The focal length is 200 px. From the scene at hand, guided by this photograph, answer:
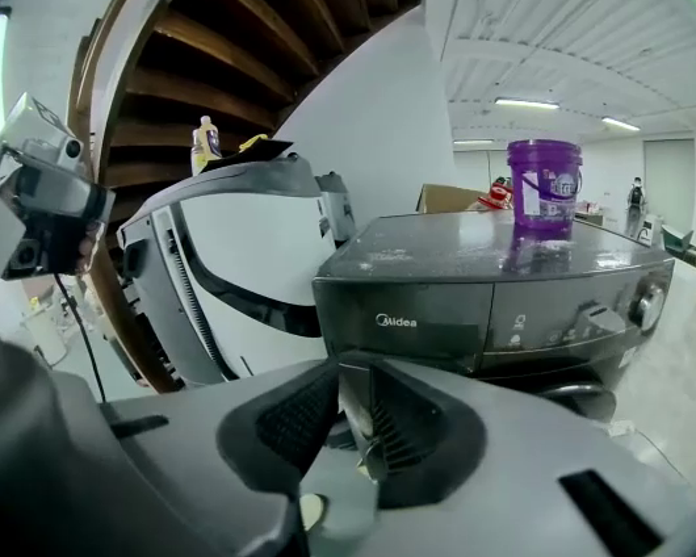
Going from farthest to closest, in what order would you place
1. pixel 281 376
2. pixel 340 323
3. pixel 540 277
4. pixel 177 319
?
pixel 177 319 > pixel 340 323 > pixel 540 277 > pixel 281 376

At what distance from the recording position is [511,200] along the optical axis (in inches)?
25.12

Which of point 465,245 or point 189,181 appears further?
point 189,181

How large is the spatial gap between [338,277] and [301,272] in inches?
11.41

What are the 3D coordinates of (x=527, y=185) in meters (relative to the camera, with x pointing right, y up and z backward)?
(0.368, 0.186, -0.291)

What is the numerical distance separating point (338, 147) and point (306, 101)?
19.90 inches

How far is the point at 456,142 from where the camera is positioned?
13.976 ft

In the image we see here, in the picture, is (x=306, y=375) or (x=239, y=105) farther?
(x=239, y=105)

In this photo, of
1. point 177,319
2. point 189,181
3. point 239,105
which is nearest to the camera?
point 189,181

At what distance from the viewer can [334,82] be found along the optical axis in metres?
1.19

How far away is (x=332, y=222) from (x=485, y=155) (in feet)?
20.54

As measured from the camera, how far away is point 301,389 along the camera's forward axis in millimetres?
82

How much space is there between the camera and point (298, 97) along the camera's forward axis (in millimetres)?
1255

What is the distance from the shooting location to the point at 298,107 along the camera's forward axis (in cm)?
130.9

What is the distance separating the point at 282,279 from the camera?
48.0cm

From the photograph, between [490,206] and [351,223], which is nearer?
[490,206]

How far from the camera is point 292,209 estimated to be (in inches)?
18.63

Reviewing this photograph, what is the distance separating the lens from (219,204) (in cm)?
37.9

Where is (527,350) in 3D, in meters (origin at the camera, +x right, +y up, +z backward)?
(0.213, -0.090, -0.181)

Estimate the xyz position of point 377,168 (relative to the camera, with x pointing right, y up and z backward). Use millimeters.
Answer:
(237, 891, -1456)

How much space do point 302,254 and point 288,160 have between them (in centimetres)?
27.5

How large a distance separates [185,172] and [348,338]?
1.73 metres

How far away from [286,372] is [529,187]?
1.640ft
